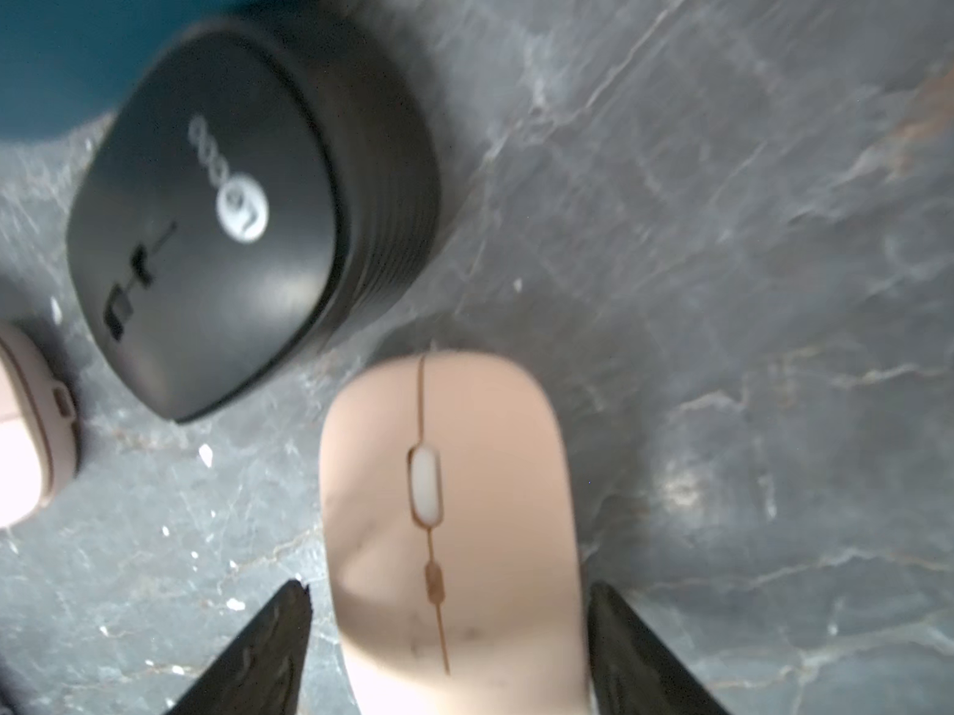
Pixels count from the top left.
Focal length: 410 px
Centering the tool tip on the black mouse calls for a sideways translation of 3.5 cm to the left.
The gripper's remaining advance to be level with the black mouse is 1.1 cm.
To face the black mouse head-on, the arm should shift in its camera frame up.
